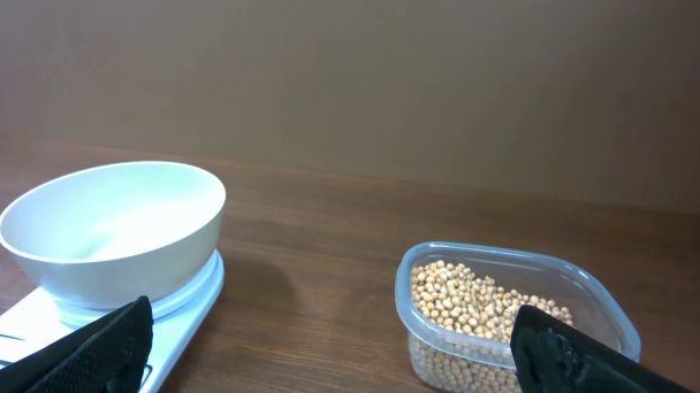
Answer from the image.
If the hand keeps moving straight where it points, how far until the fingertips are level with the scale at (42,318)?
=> About 5.9 in along the axis.
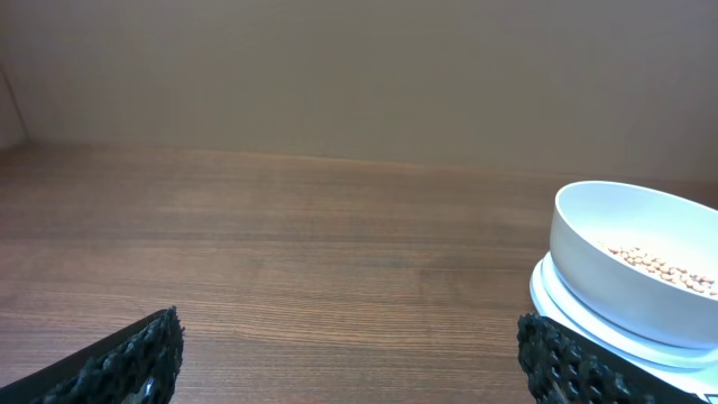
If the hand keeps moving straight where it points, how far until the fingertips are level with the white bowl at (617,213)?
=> About 9.9 in along the axis.
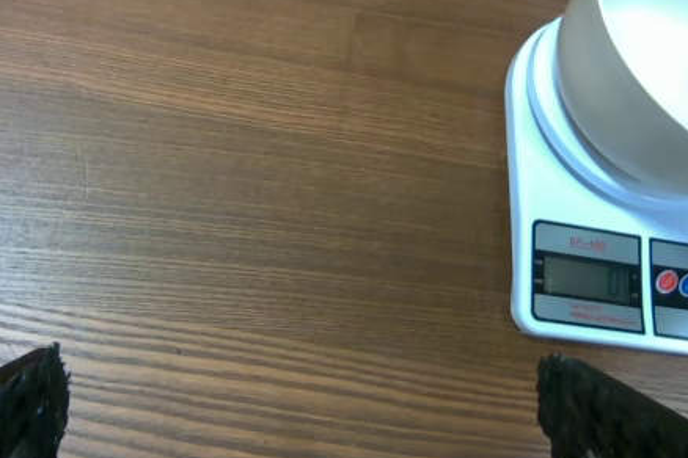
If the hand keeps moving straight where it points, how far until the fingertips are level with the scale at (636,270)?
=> About 6.6 in along the axis.
